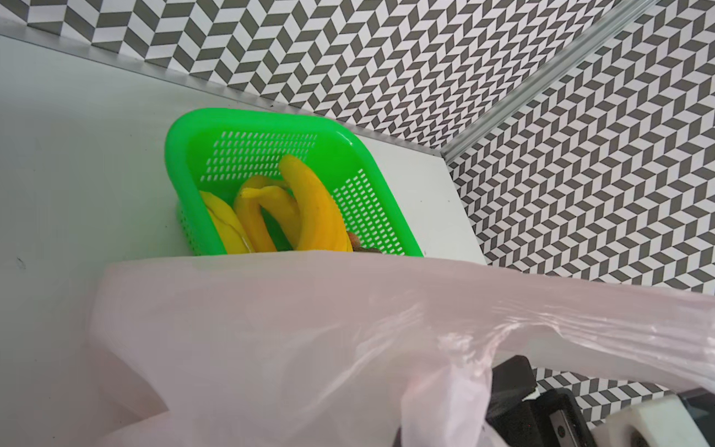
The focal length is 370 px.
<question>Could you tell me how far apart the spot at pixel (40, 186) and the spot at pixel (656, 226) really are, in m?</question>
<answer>~0.873 m</answer>
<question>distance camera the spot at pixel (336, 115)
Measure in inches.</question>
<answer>~27.2 in</answer>
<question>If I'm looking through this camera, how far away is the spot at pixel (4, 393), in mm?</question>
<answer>~292 mm</answer>
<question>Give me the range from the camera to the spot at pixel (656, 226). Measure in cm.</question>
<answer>~62.1 cm</answer>
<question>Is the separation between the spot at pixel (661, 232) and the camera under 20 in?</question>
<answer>nope</answer>
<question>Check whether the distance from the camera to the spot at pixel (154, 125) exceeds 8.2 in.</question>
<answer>yep</answer>
